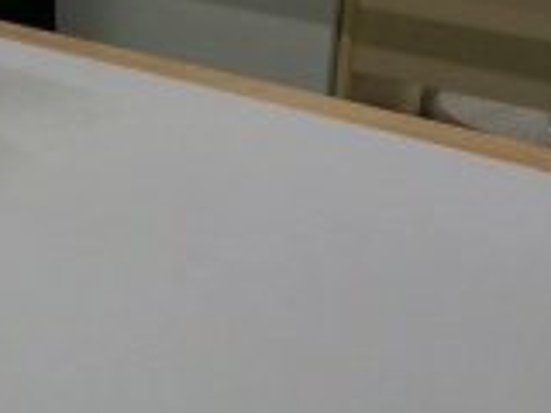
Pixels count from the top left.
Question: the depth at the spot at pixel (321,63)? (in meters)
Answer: 1.61 m from the camera.

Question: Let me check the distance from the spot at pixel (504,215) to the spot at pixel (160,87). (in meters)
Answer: My estimate is 0.25 m.

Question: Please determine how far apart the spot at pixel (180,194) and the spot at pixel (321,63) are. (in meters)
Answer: roughly 1.29 m

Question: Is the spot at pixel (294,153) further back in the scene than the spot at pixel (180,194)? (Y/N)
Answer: Y

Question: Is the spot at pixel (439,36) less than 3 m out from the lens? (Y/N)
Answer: Y

